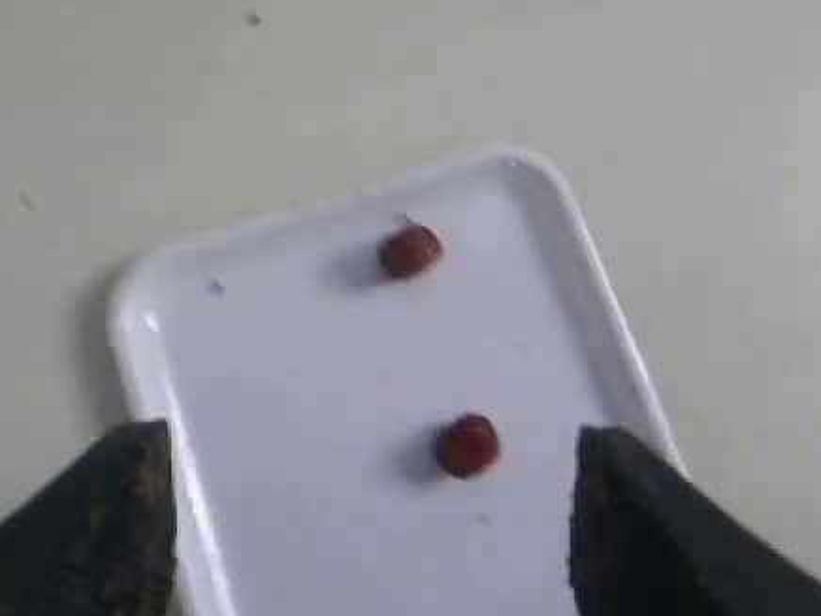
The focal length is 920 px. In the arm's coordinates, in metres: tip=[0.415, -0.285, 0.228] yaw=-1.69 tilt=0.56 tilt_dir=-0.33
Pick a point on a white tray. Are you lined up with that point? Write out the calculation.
White tray: at (373, 598)
Spot straight below the gripper: (296, 441)
Gap right in the image: about 0.029 m
Gap up in the image: about -0.058 m
Image right, in the arm's axes = (cos(yaw), sin(yaw)) = (cos(-1.69), sin(-1.69)) = (-0.119, -0.993)
Image up, in the arm's axes = (-sin(yaw), cos(yaw)) = (0.993, -0.119)
Move = gap right * image right + gap up * image up = 0.029 * (-0.119, -0.993) + (-0.058) * (0.993, -0.119) = (-0.061, -0.022) m
Target = tip + move = (0.415, -0.285) + (-0.061, -0.022) = (0.354, -0.307) m
Length of the move = sqrt((-0.061)^2 + (-0.022)^2) = 0.065 m
Lined up (within 0.02 m)? 0.065 >= 0.02, so no
